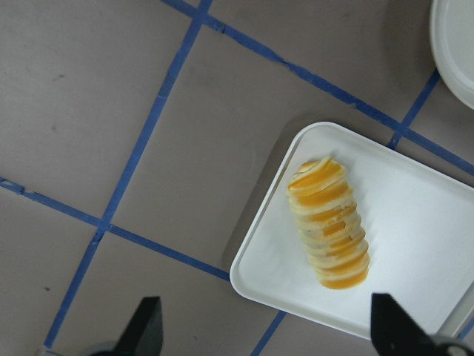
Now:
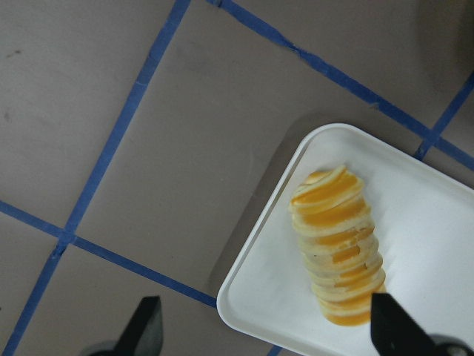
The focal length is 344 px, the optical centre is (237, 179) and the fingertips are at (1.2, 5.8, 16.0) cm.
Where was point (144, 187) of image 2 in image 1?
[167, 181]
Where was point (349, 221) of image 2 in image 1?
[335, 201]
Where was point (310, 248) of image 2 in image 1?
[305, 224]
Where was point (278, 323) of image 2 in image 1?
[282, 292]
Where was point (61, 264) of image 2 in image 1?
[100, 249]
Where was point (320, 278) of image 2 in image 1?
[314, 249]
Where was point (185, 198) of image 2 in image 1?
[200, 189]
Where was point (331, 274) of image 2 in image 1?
[322, 245]
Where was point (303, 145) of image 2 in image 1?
[295, 141]
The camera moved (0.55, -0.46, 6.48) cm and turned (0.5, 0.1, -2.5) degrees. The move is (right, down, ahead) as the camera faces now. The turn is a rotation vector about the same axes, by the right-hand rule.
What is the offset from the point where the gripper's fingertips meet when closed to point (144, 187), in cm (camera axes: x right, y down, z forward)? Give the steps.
Same point in image 1: (167, 181)
Lens distortion: small
With the camera's turn undone = (167, 181) rotated by (-0.5, -0.1, 2.5) degrees = (166, 181)
Parallax in x = 166 - 144 = 22 px
Pixels from centre = 166 - 237 = -71 px
Depth = (focal length * move right - pixels from centre * move ahead) / parallax = (344 * 0.55 - (-71) * 6.48) / 22 = (189.2 - (-460.08)) / 22 = 649.28 / 22 = 29.5 cm
Right of the camera = (x - centre x) * depth / focal length = (144 - 237) * 29.5 / 344 = -8.0 cm
Down from the camera = (y - centre y) * depth / focal length = (187 - 179) * 29.5 / 344 = 0.7 cm
Offset = (right, down, depth) - fingertips = (-8.0, 0.7, 29.5) - (1.2, 5.8, 16.0) = (-9.2, -5.1, 13.5) cm
If I closed now, would that point be between the fingertips? no
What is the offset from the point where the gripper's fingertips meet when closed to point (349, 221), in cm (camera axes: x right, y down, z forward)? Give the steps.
Same point in image 1: (335, 201)
Lens distortion: small
With the camera's turn undone = (335, 201) rotated by (-0.5, -0.1, 2.5) degrees = (333, 208)
Parallax in x = 333 - 349 = -16 px
Pixels from centre = 333 - 237 = 96 px
Depth = (focal length * move right - pixels from centre * move ahead) / parallax = (344 * 0.55 - 96 * 6.48) / (-16) = (189.2 - 622.08) / (-16) = -432.88 / (-16) = 27.1 cm
Right of the camera = (x - centre x) * depth / focal length = (349 - 237) * 27.1 / 344 = 8.8 cm
Down from the camera = (y - centre y) * depth / focal length = (221 - 179) * 27.1 / 344 = 3.3 cm
Offset = (right, down, depth) - fingertips = (8.8, 3.3, 27.1) - (1.2, 5.8, 16.0) = (7.6, -2.5, 11.1) cm
If I closed now, would that point be between the fingertips? no
